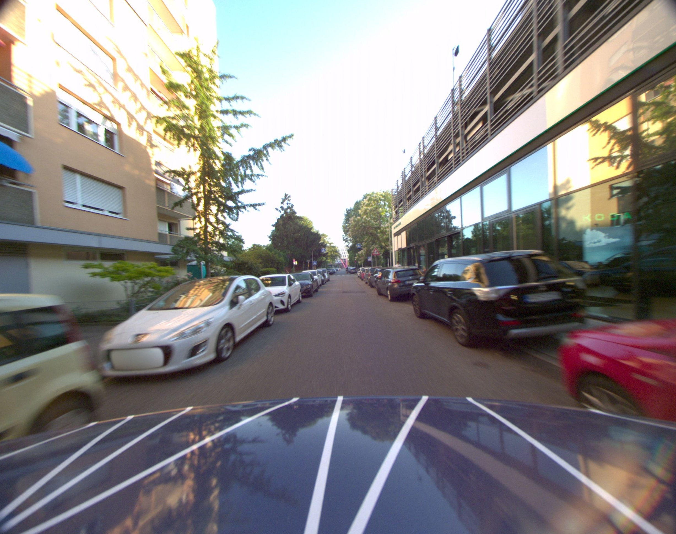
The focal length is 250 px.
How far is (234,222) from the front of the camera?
633 inches

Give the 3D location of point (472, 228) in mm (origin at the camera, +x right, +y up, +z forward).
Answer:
(5780, 1622, 10707)

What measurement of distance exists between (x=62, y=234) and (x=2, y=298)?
220 cm

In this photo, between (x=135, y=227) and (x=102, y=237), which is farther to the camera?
(x=135, y=227)

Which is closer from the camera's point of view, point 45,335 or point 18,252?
point 45,335

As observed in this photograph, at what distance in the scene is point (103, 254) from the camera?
1016 centimetres

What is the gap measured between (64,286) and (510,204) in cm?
1528

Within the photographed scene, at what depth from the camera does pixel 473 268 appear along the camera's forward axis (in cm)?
439

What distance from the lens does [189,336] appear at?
390cm

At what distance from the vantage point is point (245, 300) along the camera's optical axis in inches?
229

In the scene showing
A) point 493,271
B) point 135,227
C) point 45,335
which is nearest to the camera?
point 45,335

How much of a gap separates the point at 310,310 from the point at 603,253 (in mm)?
20384

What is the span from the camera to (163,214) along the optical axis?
56.3ft

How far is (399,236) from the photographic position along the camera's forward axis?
24.7 m

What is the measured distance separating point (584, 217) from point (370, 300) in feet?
94.3

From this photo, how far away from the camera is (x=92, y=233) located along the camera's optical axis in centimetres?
961

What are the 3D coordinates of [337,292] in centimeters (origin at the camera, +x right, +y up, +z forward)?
(0, -173, 1651)

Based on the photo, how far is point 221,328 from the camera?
171 inches

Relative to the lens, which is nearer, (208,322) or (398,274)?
(208,322)

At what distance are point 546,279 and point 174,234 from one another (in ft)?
71.3

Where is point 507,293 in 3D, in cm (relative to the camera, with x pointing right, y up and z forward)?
(260, -41, 380)

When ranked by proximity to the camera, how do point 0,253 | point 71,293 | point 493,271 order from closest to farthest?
1. point 493,271
2. point 0,253
3. point 71,293

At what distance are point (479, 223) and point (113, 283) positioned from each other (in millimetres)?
13519
